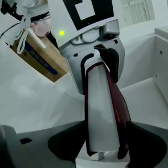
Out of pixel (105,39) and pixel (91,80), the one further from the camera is pixel (91,80).
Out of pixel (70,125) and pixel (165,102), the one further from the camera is pixel (165,102).
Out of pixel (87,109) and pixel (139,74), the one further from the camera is pixel (139,74).
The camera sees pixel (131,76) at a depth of ten inches.
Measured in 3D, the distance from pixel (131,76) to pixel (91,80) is nine inches.
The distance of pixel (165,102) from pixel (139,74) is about seven inches.
